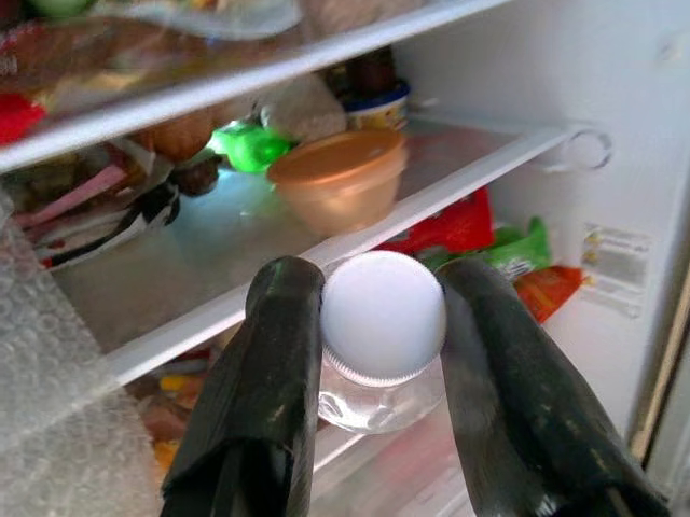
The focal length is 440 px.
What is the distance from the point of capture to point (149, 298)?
1.216 feet

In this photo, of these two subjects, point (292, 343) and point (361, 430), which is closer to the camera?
point (292, 343)

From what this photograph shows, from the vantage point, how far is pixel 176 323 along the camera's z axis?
0.329 m

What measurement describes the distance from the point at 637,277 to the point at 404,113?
0.360 m

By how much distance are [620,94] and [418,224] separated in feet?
0.753

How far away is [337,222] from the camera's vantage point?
371 mm

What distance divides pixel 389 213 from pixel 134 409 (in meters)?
0.251

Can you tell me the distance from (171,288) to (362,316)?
329mm

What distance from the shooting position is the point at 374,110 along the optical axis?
23.02 inches

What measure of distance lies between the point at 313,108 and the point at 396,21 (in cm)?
24.9

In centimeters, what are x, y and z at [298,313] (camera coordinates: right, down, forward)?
(-1.0, 1.0, 8.0)

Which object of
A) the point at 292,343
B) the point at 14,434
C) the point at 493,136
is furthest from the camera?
the point at 493,136

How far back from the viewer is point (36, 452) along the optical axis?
0.693 ft

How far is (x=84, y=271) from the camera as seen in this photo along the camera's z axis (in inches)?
17.63

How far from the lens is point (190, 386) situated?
17.55 inches

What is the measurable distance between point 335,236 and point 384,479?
36.6 centimetres

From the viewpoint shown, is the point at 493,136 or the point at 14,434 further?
the point at 493,136

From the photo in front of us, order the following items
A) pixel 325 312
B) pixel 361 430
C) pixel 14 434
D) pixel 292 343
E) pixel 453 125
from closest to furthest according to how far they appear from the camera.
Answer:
pixel 292 343 < pixel 325 312 < pixel 361 430 < pixel 14 434 < pixel 453 125

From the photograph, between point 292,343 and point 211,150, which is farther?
point 211,150

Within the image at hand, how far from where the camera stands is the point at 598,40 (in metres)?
0.410

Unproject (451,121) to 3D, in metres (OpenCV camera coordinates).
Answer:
(0.130, -0.177, 0.568)

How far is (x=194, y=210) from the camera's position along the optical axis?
52.0cm

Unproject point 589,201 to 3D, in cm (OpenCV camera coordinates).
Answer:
(27.0, -6.3, 49.6)
